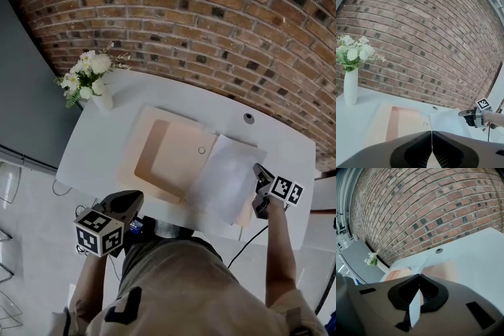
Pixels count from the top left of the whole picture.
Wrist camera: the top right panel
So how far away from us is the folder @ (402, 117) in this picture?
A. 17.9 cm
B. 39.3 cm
B
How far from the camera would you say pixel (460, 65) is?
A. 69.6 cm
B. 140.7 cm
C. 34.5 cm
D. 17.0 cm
A
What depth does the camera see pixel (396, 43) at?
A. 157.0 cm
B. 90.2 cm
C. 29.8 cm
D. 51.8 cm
D
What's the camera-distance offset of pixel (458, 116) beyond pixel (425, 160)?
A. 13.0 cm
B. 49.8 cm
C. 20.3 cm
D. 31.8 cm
D
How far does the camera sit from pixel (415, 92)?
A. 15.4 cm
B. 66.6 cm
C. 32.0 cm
B
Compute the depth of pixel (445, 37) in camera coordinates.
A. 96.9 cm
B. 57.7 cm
B
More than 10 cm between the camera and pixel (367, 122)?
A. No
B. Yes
B
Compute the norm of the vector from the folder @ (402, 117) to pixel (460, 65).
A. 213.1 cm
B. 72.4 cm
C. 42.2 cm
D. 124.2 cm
B
